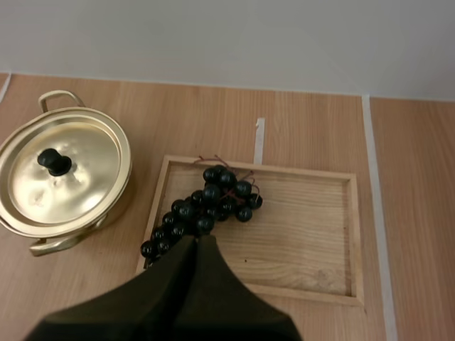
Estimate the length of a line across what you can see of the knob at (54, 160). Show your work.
True span ≈ 2.1 cm
Endpoints: (48, 169), (60, 154)
Apparent span = √((60 − 48)² + (169 − 154)²) = 19 px
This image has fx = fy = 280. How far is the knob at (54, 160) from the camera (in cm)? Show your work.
Depth = focal length × true span / apparent span = 280 × 2.1 / 19 = 30.9 cm
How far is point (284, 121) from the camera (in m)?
0.429
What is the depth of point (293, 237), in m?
0.349
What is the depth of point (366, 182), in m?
0.383
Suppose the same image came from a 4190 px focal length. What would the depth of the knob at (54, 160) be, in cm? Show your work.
Depth = focal length × true span / apparent span = 4190 × 2.1 / 19 = 463.1 cm
